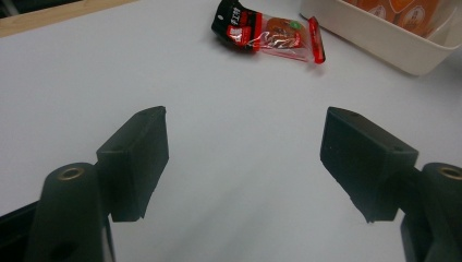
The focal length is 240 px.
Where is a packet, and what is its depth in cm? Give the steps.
Pixel: (255, 31)
Edge pixels: (215, 19), (321, 43)
Size in pixels = sqrt((321 - 215)^2 + (43 - 19)^2) = 109 px
Actual size ≈ 14.7 cm
Depth = focal length * actual size / size in pixels = 240 * 14.7 / 109 = 32.4 cm
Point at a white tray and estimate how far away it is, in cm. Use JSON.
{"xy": [414, 52], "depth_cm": 30.9}
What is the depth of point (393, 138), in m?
0.080
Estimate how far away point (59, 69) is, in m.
0.247
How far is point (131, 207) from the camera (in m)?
0.076
